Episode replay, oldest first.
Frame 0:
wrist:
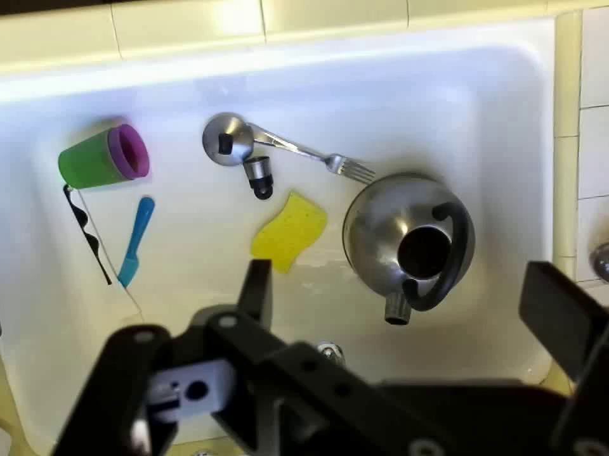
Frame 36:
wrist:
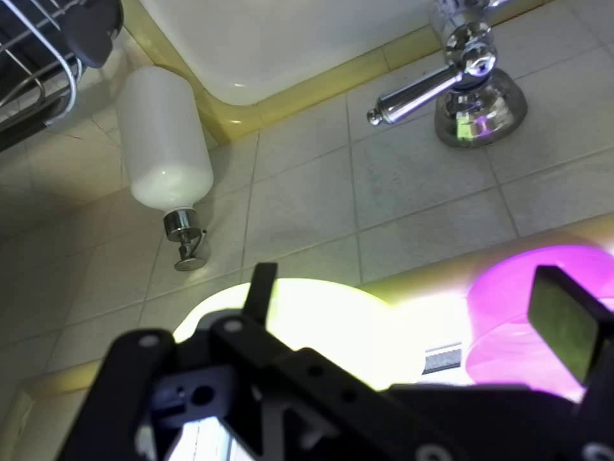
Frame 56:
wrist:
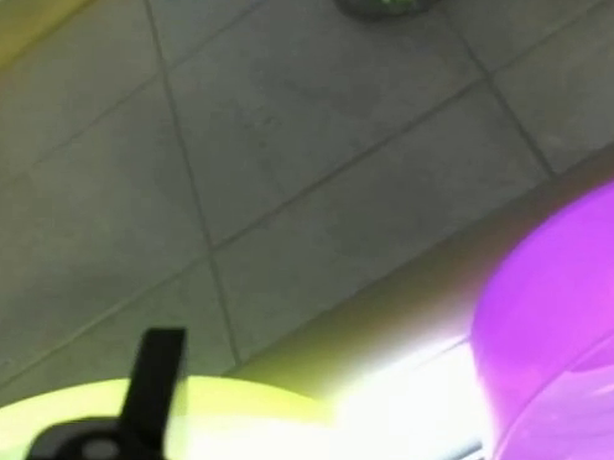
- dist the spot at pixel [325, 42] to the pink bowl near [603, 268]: 16 cm
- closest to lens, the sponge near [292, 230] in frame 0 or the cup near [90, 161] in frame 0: The cup
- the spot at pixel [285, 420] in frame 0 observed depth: 10 cm
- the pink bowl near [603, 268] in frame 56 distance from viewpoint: 21 cm
